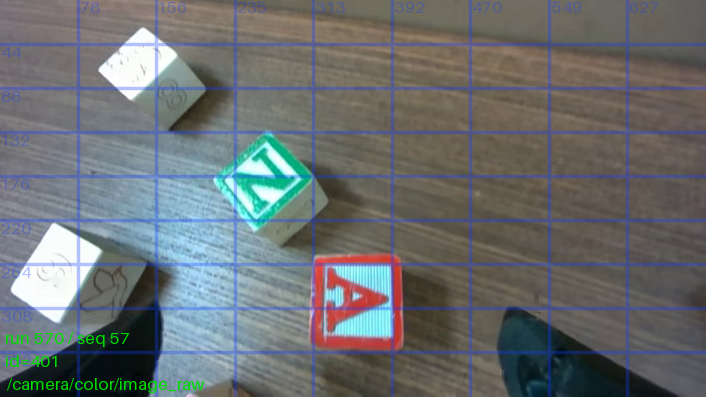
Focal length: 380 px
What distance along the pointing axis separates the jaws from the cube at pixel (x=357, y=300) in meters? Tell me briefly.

0.023 meters forward.

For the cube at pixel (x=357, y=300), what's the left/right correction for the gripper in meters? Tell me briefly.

Probably 0.009 meters right.

